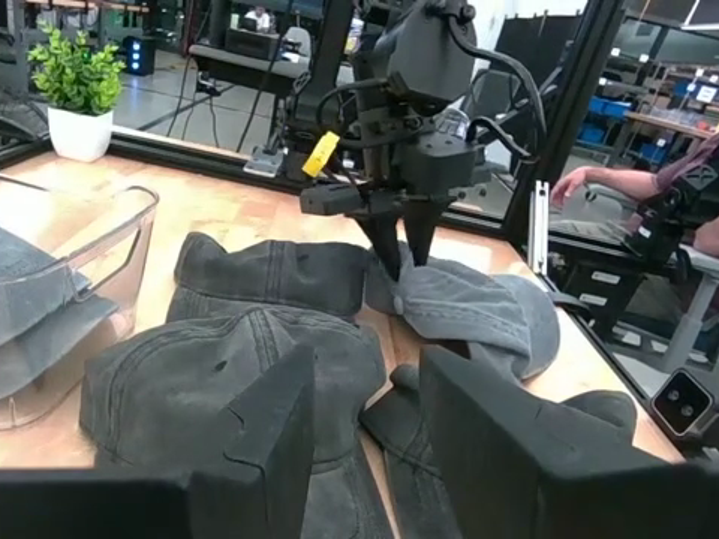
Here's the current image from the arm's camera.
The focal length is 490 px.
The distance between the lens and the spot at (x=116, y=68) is 645 millimetres.
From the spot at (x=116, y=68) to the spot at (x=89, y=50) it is 39 millimetres.
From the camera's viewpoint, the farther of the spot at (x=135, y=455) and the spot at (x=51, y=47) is the spot at (x=51, y=47).
